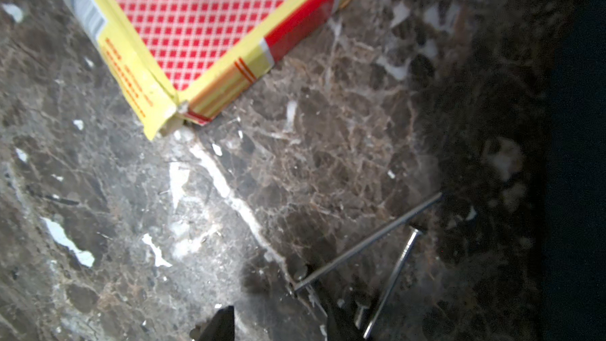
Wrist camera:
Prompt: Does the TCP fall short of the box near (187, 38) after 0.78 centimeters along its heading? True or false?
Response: true

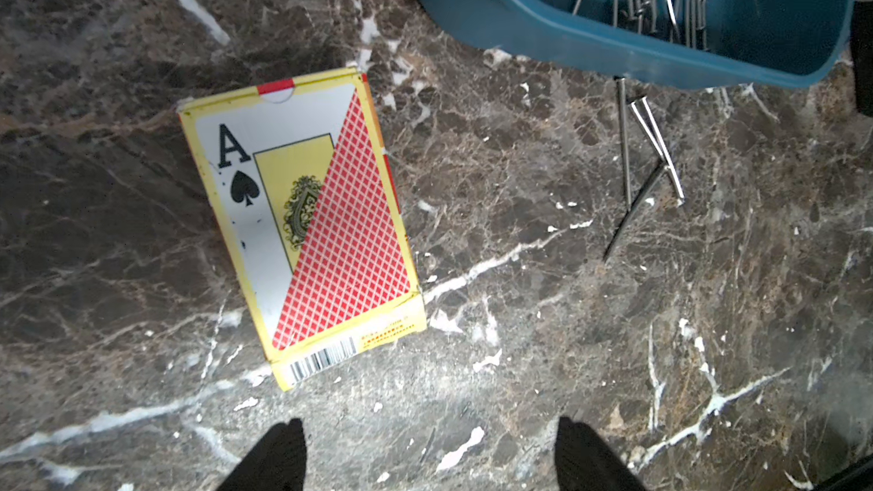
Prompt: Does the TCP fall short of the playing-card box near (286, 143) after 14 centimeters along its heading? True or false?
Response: false

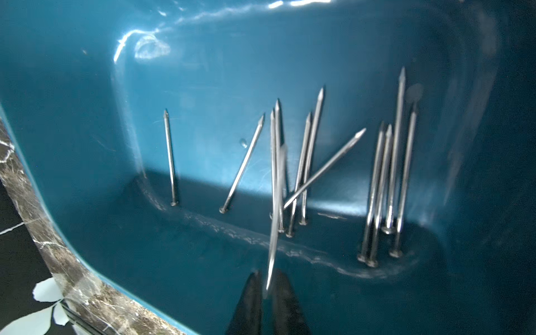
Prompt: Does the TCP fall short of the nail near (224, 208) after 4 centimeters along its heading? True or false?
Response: true

